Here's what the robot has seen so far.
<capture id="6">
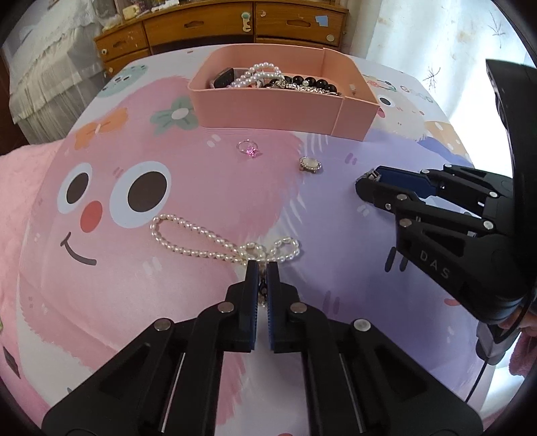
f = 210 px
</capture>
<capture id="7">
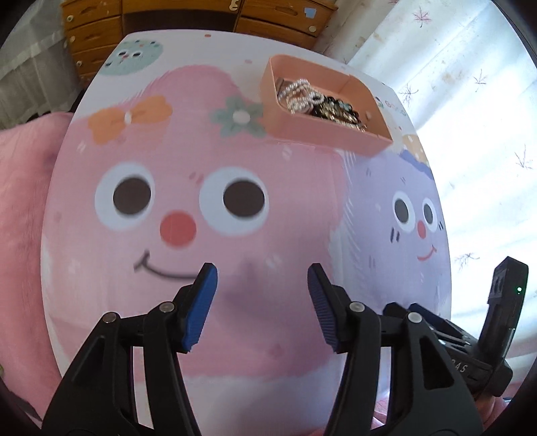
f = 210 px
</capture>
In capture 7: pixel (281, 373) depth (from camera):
164 mm
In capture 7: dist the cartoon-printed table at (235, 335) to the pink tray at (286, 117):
223 mm
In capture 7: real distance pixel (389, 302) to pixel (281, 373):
171 mm
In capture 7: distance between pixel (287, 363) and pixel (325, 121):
265 mm
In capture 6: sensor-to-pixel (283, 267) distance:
138 mm
